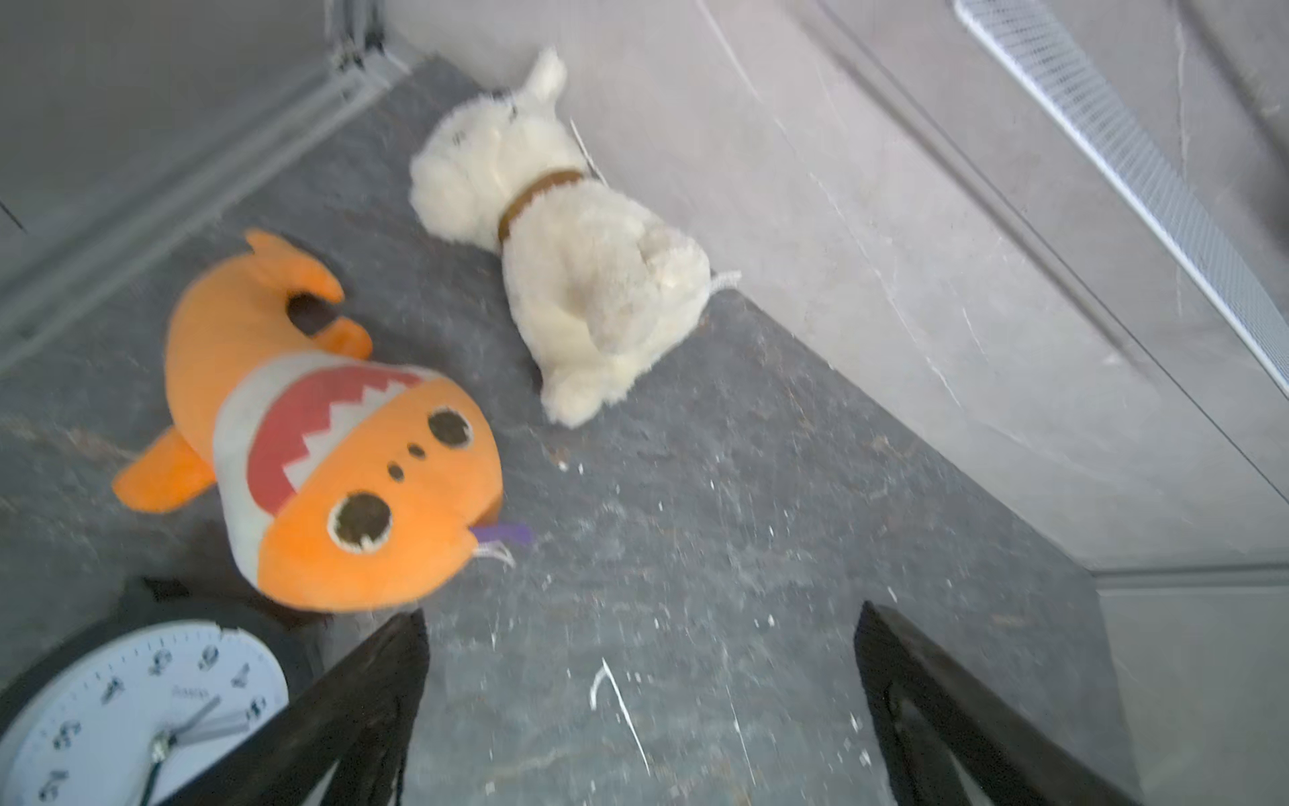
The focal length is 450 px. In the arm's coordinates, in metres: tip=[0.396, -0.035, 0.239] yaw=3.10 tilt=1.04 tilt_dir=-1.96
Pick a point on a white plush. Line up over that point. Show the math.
White plush: pixel (611, 287)
Where the gripper would land: (457, 638)
Error right in the picture ≈ 0.037 m
Error up in the picture ≈ 0.176 m
Picture right, in the arm's axes = (cos(yaw), sin(yaw)) = (cos(3.10), sin(3.10)) = (-0.999, 0.042)
Picture up, in the arm's axes = (-sin(yaw), cos(yaw)) = (-0.042, -0.999)
Move = error right × picture right + error up × picture up = 0.037 × (-0.999, 0.042) + 0.176 × (-0.042, -0.999) = (-0.044, -0.174) m
New position = tip + move = (0.396, -0.035) + (-0.044, -0.174) = (0.352, -0.209) m
Length of the move = √((-0.044)² + (-0.174)²) = 0.179 m
Lined up before moving (within 0.02 m)? 0.179 ≥ 0.02, so no
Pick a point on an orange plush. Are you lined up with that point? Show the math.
Orange plush: pixel (346, 451)
Where the gripper would land: (457, 638)
Error right in the picture ≈ -0.074 m
Error up in the picture ≈ 0.067 m
Picture right, in the arm's axes = (cos(yaw), sin(yaw)) = (cos(3.10), sin(3.10)) = (-0.999, 0.042)
Picture up, in the arm's axes = (-sin(yaw), cos(yaw)) = (-0.042, -0.999)
Move = error right × picture right + error up × picture up = -0.074 × (-0.999, 0.042) + 0.067 × (-0.042, -0.999) = (0.071, -0.070) m
New position = tip + move = (0.396, -0.035) + (0.071, -0.070) = (0.467, -0.105) m
Length of the move = √(0.071² + (-0.070)²) = 0.100 m
Lined up (within 0.02 m)? 0.100 ≥ 0.02, so no
